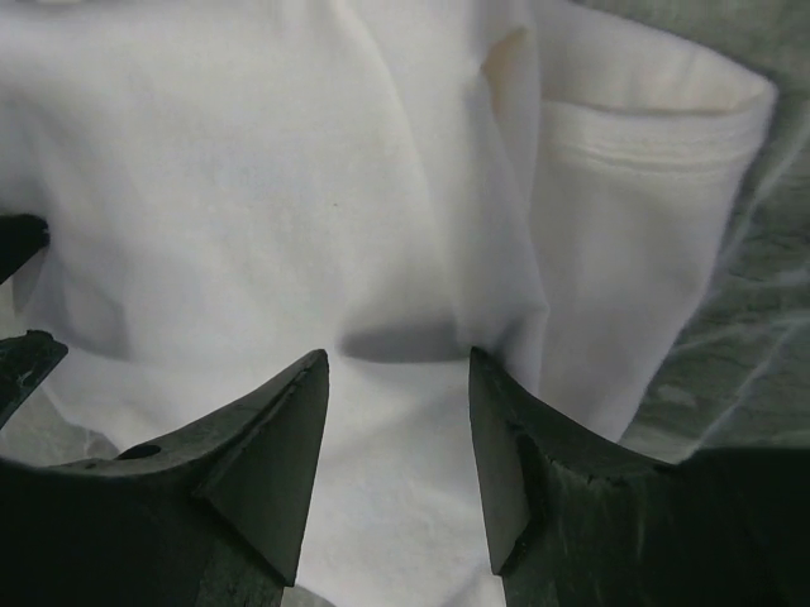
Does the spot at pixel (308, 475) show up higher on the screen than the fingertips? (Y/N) N
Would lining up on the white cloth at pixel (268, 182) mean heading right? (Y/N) N
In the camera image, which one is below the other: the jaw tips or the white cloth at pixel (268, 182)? the jaw tips
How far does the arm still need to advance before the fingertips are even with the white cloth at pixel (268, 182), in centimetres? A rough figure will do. 4 centimetres
